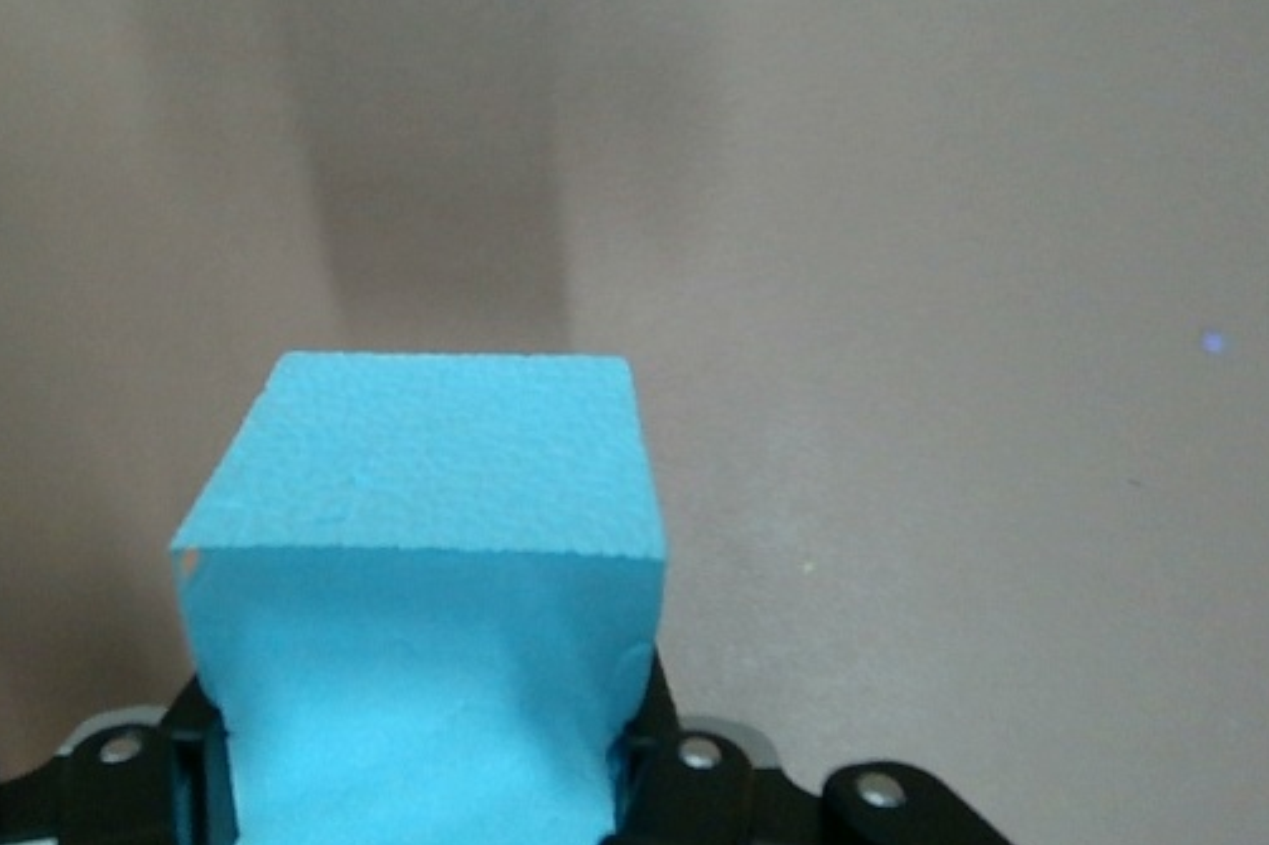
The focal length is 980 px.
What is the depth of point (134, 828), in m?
0.096
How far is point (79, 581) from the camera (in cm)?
30.1
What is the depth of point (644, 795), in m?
0.106
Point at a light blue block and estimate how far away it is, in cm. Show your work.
Position in the image: (420, 548)
Endpoints: (190, 636), (654, 636)
Size in the image = 654 - 190 = 464 px
Physical size ≈ 5.7 cm
Depth = focal length × physical size / size in the image = 980 × 5.7 / 464 = 12.0 cm
